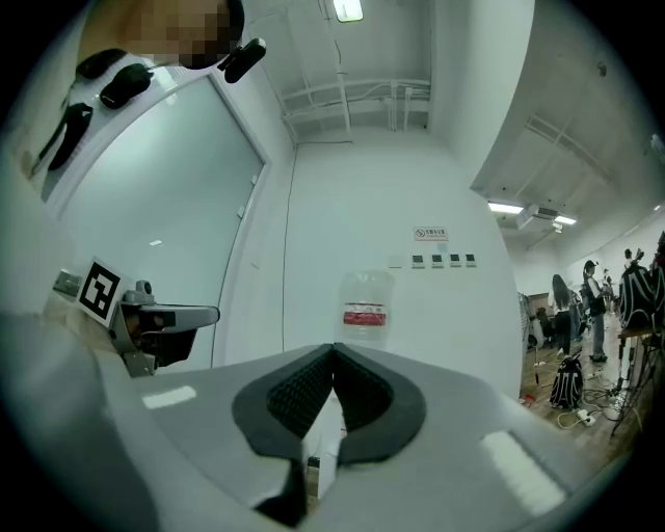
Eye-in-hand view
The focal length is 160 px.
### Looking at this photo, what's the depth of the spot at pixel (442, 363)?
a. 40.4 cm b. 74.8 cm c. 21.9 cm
b

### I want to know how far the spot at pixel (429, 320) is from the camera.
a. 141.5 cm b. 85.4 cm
b

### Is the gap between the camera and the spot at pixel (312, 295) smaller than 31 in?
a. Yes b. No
b

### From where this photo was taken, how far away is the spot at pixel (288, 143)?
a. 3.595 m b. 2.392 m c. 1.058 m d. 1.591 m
d

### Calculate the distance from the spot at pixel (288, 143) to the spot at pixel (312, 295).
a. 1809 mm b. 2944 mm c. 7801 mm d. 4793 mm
a

